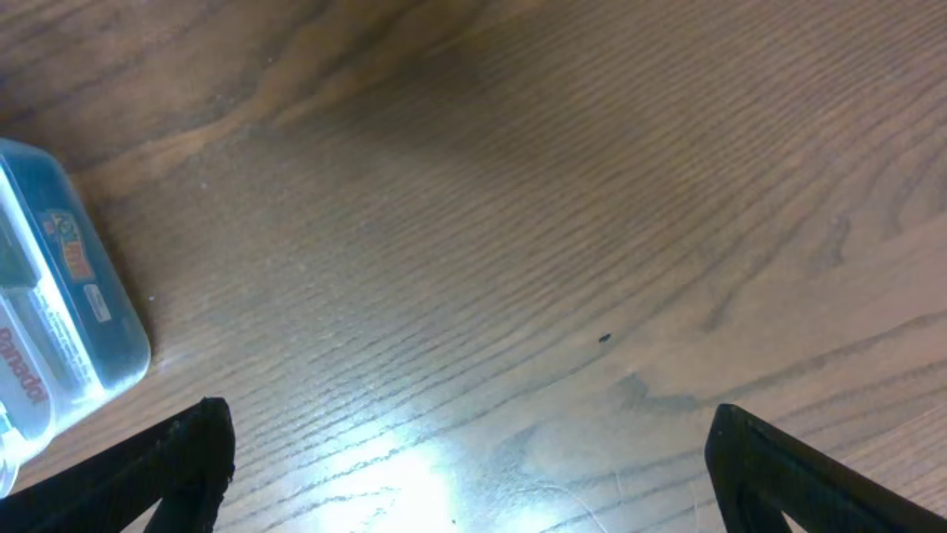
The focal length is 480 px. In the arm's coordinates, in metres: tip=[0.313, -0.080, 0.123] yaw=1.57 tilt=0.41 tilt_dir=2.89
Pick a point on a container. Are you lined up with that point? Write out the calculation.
Container: pixel (74, 341)
Spot straight below the gripper: (439, 329)
Offset right in the picture ≈ -0.142 m
Offset up in the picture ≈ 0.002 m
Picture right, in the arm's axes = (cos(yaw), sin(yaw)) = (cos(1.57), sin(1.57)) = (0.001, 1.000)
Picture up, in the arm's axes = (-sin(yaw), cos(yaw)) = (-1.000, 0.001)
Move = offset right × picture right + offset up × picture up = -0.142 × (0.001, 1.000) + 0.002 × (-1.000, 0.001) = (-0.002, -0.142) m
New position = tip + move = (0.313, -0.080) + (-0.002, -0.142) = (0.311, -0.222) m
Length of the move = √((-0.002)² + (-0.142)²) = 0.142 m
Lined up (within 0.02 m)? 0.142 ≥ 0.02, so no
